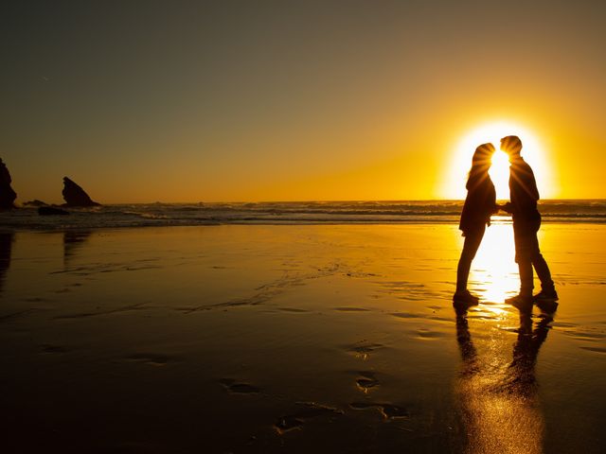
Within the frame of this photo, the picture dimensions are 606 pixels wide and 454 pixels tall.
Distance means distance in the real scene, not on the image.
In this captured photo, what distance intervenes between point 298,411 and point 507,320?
3.18 meters

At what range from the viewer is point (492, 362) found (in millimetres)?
3350

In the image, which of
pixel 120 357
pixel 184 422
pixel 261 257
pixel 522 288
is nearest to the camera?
pixel 184 422

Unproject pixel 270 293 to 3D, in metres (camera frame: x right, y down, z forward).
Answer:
(-0.46, 0.95, 5.96)

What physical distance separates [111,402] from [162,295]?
332 centimetres

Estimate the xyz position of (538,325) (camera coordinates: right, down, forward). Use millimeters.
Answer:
(2497, 1050, 4449)

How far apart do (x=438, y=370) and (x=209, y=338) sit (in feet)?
6.78

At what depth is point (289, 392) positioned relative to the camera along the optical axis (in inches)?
109

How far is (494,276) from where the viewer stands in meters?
7.51

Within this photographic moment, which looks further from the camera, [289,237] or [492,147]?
[289,237]

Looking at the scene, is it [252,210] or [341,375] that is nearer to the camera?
[341,375]

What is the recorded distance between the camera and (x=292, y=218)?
30875mm

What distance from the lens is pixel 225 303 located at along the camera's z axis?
5398 millimetres

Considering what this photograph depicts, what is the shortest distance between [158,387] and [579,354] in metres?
3.40

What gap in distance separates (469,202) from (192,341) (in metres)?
4.39

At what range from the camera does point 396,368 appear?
322 centimetres

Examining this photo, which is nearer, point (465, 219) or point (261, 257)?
point (465, 219)

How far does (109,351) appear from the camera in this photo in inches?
141

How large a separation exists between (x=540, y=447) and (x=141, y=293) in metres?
5.16

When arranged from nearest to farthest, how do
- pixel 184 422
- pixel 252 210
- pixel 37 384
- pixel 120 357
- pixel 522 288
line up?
pixel 184 422 → pixel 37 384 → pixel 120 357 → pixel 522 288 → pixel 252 210

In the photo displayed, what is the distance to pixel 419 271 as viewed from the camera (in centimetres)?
803

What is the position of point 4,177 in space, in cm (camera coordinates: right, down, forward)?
(-3623, -603, 5084)

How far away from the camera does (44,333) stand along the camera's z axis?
406cm
